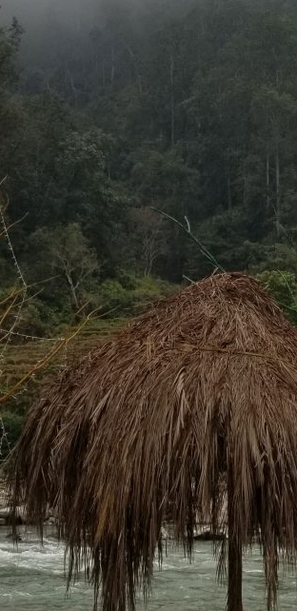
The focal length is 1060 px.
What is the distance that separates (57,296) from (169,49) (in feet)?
108

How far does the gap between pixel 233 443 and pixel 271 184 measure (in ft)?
171

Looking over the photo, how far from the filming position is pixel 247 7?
69.2m

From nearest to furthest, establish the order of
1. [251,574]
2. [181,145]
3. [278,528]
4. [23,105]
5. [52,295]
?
[278,528] → [251,574] → [52,295] → [23,105] → [181,145]

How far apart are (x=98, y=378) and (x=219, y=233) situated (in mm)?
49618

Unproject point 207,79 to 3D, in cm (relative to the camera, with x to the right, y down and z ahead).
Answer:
(345, -1315, 6066)

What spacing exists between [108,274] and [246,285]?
125 ft

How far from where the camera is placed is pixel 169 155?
58992 mm

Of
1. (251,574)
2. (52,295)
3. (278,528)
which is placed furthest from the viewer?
(52,295)

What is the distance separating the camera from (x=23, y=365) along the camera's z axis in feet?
99.7

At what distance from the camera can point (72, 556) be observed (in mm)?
4949

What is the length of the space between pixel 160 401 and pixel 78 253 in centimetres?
3524

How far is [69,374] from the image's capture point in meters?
5.11

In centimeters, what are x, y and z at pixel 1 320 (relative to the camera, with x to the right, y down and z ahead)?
(-106, 10, 766)

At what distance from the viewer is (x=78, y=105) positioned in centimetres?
7652

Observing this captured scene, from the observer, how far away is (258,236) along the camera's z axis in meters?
54.0

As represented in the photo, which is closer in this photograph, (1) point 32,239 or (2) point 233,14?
(1) point 32,239

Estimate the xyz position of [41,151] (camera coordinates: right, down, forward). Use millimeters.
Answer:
(-4658, -6704, 45775)

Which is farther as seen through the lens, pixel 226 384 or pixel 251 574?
pixel 251 574

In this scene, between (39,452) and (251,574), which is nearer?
(39,452)

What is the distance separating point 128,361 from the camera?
190 inches

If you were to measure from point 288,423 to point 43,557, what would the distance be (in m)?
13.7

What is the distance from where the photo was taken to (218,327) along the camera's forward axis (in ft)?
16.1
